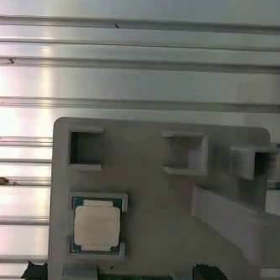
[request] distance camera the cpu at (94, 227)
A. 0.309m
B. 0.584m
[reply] A
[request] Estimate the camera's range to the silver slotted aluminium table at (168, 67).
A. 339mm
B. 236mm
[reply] A
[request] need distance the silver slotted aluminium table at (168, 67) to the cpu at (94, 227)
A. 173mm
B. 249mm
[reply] A
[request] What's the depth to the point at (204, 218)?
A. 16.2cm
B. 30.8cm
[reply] B
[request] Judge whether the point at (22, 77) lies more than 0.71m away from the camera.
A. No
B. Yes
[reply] A
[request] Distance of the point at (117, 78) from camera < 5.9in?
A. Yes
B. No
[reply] B
